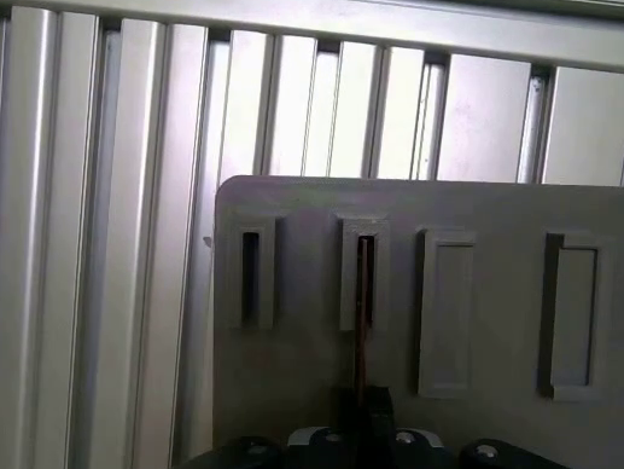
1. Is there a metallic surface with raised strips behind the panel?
Yes, a metallic surface with raised strips is behind the panel.
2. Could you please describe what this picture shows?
The picture shows a dark gripper with a thin, upright reddish-brown piece in front of a grey panel bearing rectangular frames, with a silver ribbed metal surface behind it.
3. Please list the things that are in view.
In view are a grey panel with raised rectangular frames, a thin reddish-brown piece, dark gripper fingers and a ribbed silver metal surface.
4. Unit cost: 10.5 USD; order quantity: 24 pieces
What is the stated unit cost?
The stated unit cost is 10.5 USD.
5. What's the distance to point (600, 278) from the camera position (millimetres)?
162 mm.
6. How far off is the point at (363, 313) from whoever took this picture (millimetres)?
162 mm.
